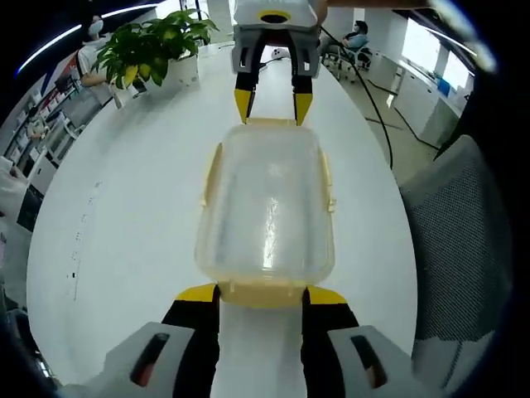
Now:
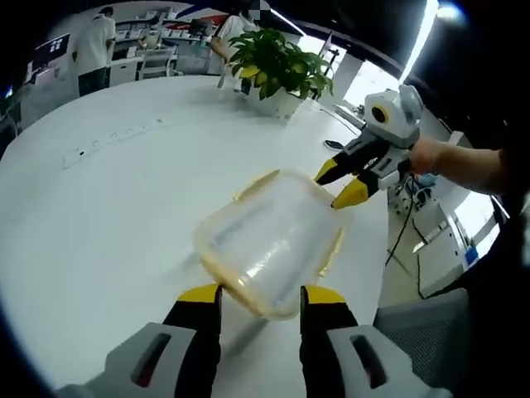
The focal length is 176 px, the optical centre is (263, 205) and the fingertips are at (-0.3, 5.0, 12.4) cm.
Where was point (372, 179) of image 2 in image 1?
[308, 83]
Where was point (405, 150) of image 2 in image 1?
[315, 33]
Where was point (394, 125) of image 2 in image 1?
[300, 18]
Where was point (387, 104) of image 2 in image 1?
[278, 4]
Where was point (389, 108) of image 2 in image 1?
[283, 6]
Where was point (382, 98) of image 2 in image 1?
[267, 2]
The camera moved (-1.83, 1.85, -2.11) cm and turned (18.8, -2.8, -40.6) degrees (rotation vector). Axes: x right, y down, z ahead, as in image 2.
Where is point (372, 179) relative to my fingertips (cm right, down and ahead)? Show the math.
In image 1: (308, 83)
Lens distortion: too large to triangulate
Depth ≈ 18.0 cm
Right of the camera ≈ 13.0 cm
Down from the camera ≈ -3.1 cm
Offset = (right, down, depth) - fingertips = (13.0, -3.1, 18.0) - (-0.3, 5.0, 12.4) = (13.3, -8.1, 5.6) cm
Between the fingers? no
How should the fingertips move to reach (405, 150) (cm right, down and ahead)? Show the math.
In image 1: (315, 33)
Lens distortion: too large to triangulate
Depth ≈ 16.9 cm
Right of the camera ≈ 19.0 cm
Down from the camera ≈ -7.3 cm
Offset = (right, down, depth) - fingertips = (19.0, -7.3, 16.9) - (-0.3, 5.0, 12.4) = (19.3, -12.3, 4.5) cm
Between the fingers? no
